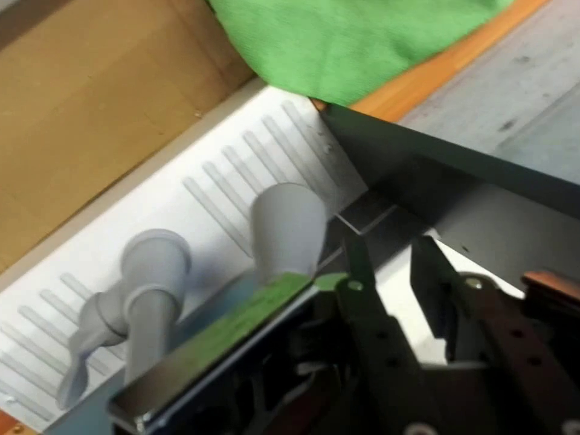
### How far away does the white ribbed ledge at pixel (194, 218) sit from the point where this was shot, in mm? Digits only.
347

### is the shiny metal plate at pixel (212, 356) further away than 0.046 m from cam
yes

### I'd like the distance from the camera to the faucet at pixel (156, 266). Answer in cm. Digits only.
29.9

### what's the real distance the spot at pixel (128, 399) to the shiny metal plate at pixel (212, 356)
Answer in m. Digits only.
0.018

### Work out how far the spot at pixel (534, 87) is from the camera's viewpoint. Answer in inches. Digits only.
10.6

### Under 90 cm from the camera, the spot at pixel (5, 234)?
yes

